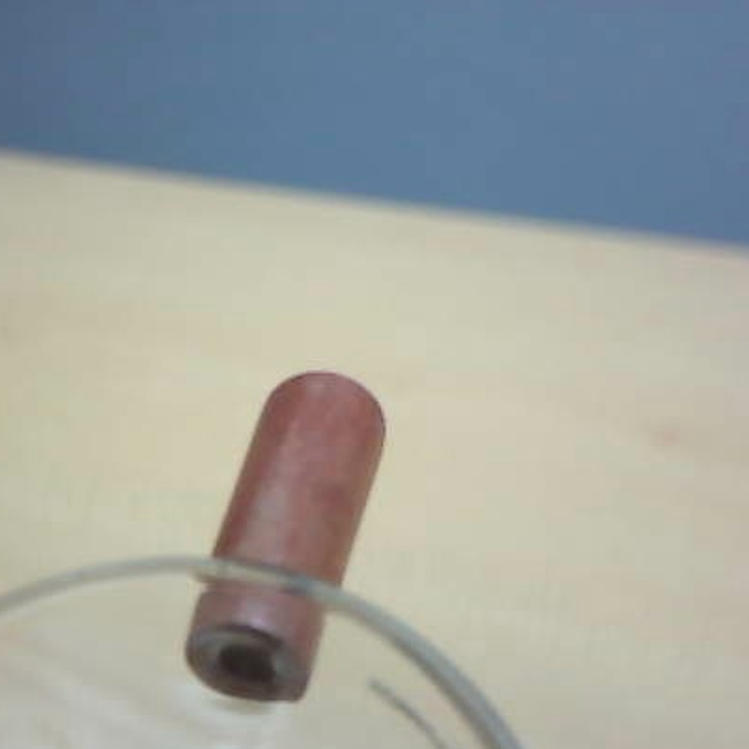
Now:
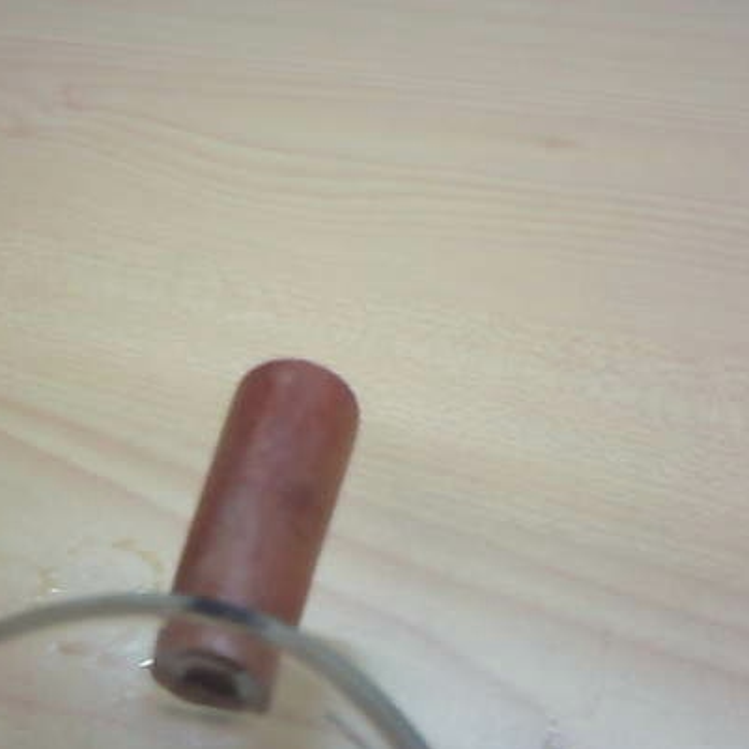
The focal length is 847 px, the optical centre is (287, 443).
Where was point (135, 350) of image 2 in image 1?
[53, 556]
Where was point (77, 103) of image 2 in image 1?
[8, 333]
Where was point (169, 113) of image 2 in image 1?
[86, 344]
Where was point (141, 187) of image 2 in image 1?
[61, 412]
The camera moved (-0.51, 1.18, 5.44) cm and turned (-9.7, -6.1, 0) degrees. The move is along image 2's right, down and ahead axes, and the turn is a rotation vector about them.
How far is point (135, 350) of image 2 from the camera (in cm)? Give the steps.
Same point in image 1: (53, 556)
Lens distortion: small
Without the rotation = (53, 556) rotated by (9.7, 6.1, 0) degrees = (149, 411)
Disparity in y = 411 − 350 = 61 px
Pixels from centre = 411 − 443 = -32 px
Depth = (focal length × move down − pixels from centre × move ahead) / disparity = (847 × 1.18 − (-32) × 5.44) / 61 = (999.46 − (-174.08)) / 61 = 1173.54 / 61 = 19.2 cm
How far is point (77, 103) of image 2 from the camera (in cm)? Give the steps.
Same point in image 1: (8, 333)
Lens distortion: small
Without the rotation = (8, 333) rotated by (9.7, 6.1, 0) degrees = (97, 188)
Disparity in y = 188 − 103 = 85 px
Pixels from centre = 188 − 443 = -255 px
Depth = (focal length × move down − pixels from centre × move ahead) / disparity = (847 × 1.18 − (-255) × 5.44) / 85 = (999.46 − (-1387.2)) / 85 = 2386.66 / 85 = 28.1 cm
